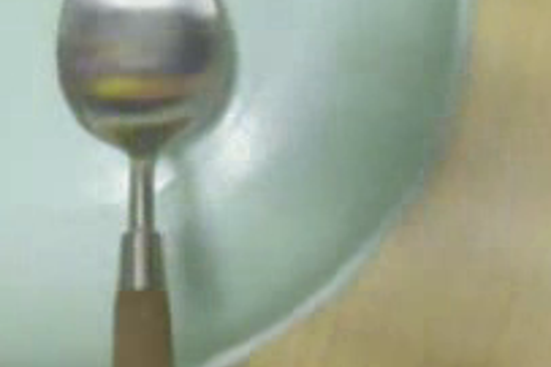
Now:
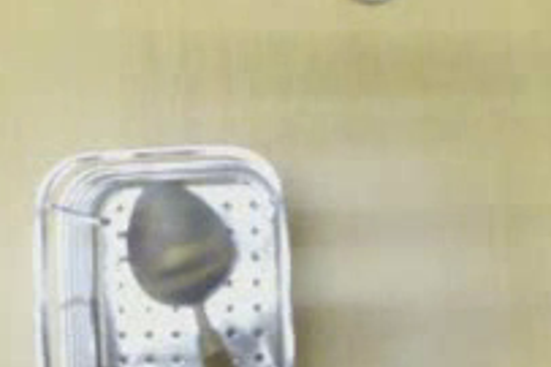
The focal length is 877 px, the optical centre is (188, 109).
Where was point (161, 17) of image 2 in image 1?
out of view
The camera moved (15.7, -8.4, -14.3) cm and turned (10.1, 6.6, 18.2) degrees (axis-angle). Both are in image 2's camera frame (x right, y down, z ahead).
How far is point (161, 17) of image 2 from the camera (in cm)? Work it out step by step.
Same point in image 1: out of view, so can't triangulate
Depth ~ 37.0 cm
